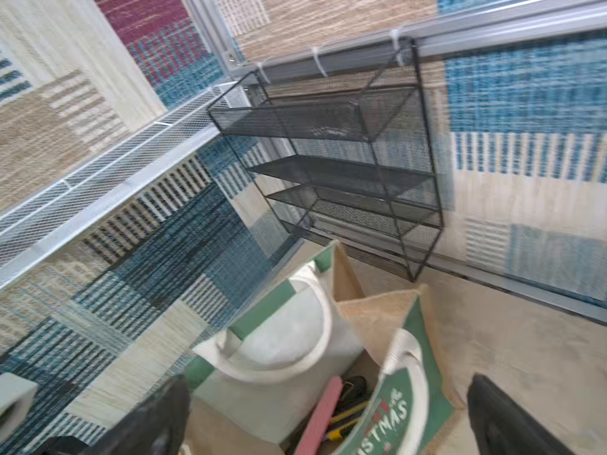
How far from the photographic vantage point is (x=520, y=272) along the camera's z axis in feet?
1.497

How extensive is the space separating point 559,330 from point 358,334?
1.018 feet

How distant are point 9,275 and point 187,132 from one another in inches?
12.59

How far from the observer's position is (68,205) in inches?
18.57

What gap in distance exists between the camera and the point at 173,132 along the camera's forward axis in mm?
549

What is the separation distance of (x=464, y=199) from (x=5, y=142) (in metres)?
0.689

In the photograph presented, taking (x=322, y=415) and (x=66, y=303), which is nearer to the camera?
(x=322, y=415)

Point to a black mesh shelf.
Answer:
(345, 166)

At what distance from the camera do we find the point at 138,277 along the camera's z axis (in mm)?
594

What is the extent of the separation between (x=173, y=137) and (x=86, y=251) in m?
0.239

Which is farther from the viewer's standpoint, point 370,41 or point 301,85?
point 301,85

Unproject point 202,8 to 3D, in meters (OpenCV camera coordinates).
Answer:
(-0.183, -0.376, 0.548)

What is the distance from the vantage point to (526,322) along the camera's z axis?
40.6cm

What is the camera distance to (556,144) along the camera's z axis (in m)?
0.313

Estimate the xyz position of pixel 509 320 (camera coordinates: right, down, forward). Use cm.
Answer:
(32.7, 13.7, 41.8)

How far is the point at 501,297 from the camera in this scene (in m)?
0.447

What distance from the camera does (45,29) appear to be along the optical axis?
0.443m

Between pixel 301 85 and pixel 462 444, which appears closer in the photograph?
pixel 462 444
